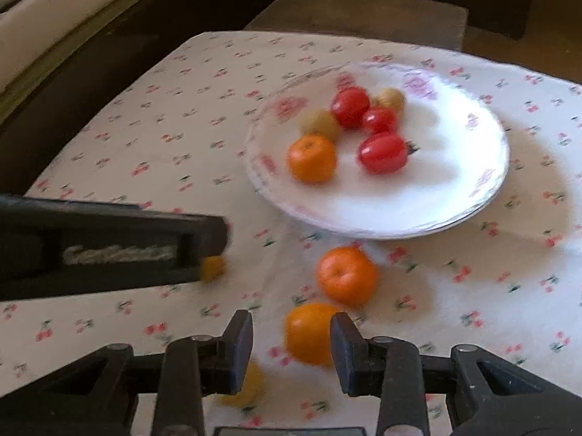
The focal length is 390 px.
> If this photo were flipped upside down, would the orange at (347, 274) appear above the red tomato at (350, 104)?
Yes.
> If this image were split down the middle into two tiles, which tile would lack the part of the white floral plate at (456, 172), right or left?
Left.
